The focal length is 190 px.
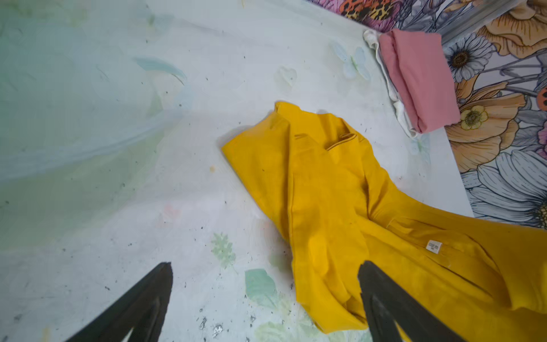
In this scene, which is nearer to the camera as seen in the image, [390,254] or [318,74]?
[390,254]

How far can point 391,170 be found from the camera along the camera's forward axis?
380 mm

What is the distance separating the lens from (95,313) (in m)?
0.154

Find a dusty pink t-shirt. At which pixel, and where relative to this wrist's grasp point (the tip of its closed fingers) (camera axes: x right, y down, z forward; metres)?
[418, 77], offset (0.339, -0.233, 0.333)

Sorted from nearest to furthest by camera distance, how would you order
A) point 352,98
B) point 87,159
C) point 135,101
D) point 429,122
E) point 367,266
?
1. point 367,266
2. point 87,159
3. point 135,101
4. point 352,98
5. point 429,122

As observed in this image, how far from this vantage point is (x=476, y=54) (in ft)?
1.766

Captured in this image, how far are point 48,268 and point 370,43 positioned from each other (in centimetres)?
60.3

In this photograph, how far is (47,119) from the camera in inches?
6.64

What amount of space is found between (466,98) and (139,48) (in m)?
0.807

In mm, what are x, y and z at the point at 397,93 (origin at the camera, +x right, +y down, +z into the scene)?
(302, -154, 442)

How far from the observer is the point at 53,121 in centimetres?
17.0

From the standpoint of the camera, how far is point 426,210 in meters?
0.306

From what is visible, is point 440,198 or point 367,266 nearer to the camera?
point 367,266

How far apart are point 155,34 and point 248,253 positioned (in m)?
0.266

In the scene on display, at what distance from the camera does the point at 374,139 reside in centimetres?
37.9

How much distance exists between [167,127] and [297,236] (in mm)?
183

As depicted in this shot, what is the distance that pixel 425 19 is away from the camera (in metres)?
0.529

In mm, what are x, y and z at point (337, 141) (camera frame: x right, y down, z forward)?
(117, -35, 315)
